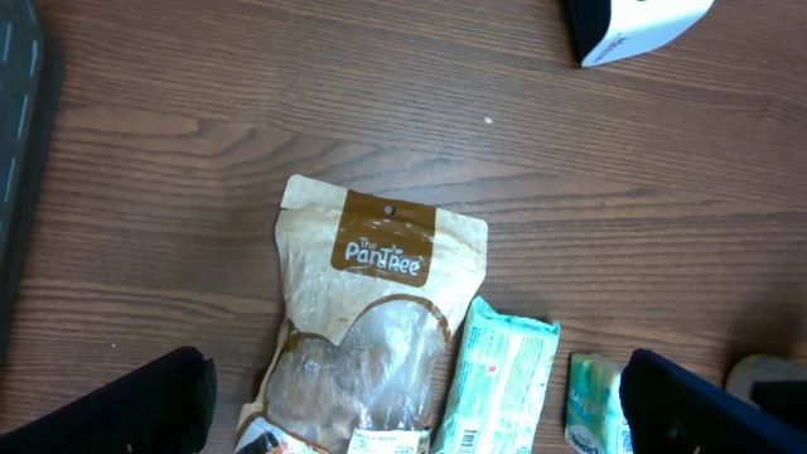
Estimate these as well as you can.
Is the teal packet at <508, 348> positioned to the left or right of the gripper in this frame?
right
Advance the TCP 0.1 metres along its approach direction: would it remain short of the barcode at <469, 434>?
yes
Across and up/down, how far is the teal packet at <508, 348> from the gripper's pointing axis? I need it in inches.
right by 3.0 inches, down by 5.6 inches
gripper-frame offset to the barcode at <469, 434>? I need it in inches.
right by 1.9 inches, down by 7.9 inches, forward by 5.3 inches
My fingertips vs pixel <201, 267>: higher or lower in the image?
lower
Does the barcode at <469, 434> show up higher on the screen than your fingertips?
no
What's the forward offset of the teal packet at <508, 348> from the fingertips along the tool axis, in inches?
about 6.4 inches
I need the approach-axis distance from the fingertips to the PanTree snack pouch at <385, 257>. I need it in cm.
about 17.7 centimetres
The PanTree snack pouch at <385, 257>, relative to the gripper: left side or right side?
left
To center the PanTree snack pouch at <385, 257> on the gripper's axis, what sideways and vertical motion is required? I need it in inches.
left by 0.5 inches, down by 2.9 inches
